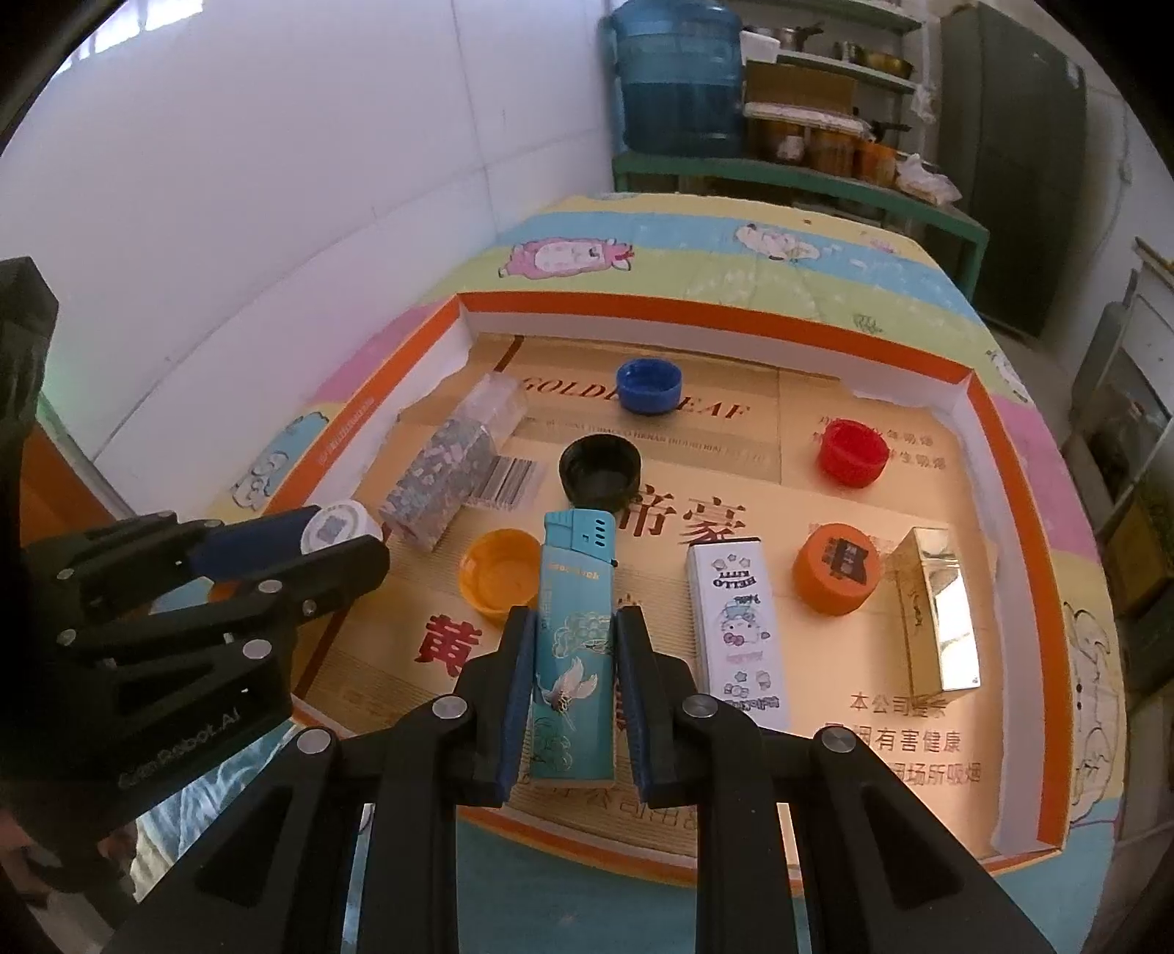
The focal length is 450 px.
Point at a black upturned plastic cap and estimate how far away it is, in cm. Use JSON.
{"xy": [600, 470], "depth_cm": 17.1}
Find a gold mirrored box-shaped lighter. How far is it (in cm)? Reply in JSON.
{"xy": [936, 617], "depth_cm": 10.8}
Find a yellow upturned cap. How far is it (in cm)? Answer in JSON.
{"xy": [500, 566], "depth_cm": 15.3}
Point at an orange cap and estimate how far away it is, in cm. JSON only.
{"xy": [837, 566], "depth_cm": 12.9}
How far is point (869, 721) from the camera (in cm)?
10.8
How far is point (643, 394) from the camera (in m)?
0.19
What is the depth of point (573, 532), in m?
0.14
